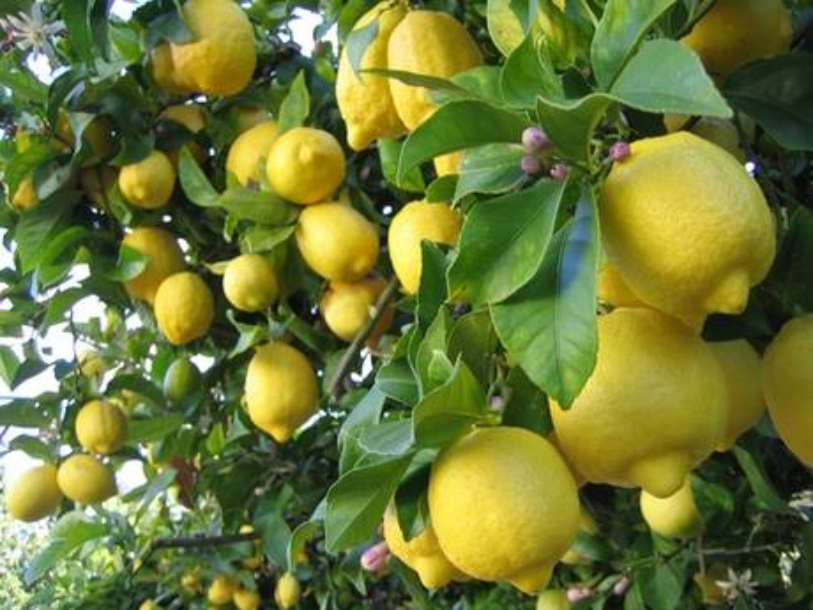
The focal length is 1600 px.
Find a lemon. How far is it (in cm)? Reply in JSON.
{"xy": [686, 227], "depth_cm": 66.2}
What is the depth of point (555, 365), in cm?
66.7
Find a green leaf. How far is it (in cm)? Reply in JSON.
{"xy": [557, 312], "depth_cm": 67.7}
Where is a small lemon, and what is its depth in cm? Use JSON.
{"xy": [504, 506], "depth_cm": 69.2}
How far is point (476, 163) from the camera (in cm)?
75.4
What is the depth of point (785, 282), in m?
0.77
